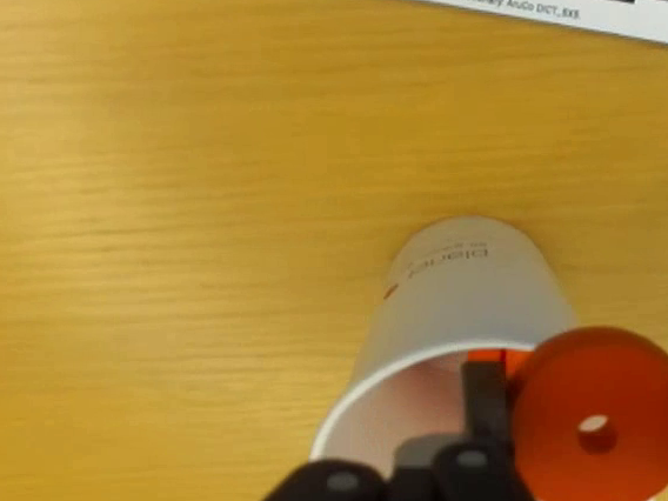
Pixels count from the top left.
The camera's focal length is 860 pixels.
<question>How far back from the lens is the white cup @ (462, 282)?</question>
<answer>Depth: 23.1 centimeters.</answer>
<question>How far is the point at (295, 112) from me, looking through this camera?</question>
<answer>Close to 28.7 centimeters.</answer>
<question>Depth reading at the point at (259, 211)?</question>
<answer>Roughly 30.3 centimeters.</answer>
